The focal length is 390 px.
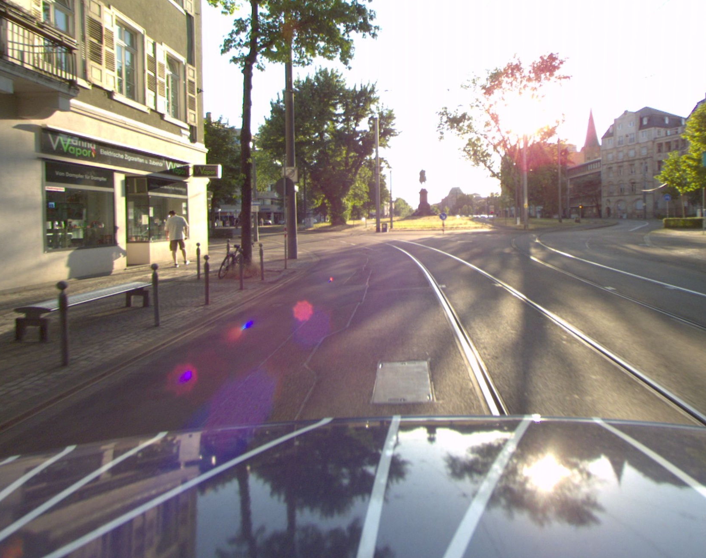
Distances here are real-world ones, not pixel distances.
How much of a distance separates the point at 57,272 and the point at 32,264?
679 mm

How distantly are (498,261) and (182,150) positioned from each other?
1274cm

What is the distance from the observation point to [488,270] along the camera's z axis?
12.2 meters

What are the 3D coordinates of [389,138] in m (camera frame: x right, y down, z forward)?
(4.87, -17.60, 46.67)

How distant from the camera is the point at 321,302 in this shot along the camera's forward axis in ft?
27.6

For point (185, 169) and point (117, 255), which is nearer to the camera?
point (117, 255)

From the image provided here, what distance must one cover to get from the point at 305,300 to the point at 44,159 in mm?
7105

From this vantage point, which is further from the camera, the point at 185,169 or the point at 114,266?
the point at 185,169

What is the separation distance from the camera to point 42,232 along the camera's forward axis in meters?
9.95

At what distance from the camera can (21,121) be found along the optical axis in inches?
351

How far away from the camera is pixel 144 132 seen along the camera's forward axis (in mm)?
12882

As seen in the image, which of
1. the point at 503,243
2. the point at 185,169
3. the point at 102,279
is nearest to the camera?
the point at 102,279

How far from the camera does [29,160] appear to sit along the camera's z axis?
939 centimetres

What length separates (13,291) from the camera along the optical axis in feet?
30.9

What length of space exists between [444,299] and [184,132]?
12505 millimetres

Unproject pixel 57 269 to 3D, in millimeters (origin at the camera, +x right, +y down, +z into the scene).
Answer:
(-7021, -337, 10419)

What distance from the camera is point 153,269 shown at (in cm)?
1387

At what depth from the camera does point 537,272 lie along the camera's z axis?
1178cm

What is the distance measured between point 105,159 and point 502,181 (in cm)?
5081

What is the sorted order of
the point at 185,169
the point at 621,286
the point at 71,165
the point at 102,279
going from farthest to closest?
the point at 185,169 > the point at 102,279 > the point at 71,165 > the point at 621,286

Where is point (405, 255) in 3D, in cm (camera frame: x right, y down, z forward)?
(251, -107, 1740)

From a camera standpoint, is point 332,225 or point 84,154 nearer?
point 84,154

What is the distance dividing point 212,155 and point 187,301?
35400 millimetres
